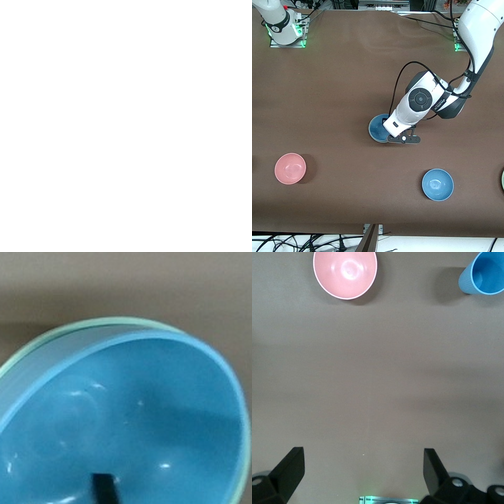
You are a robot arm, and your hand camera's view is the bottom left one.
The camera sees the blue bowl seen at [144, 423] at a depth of 248 mm.
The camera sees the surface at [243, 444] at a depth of 219 mm.
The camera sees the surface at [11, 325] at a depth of 245 mm.
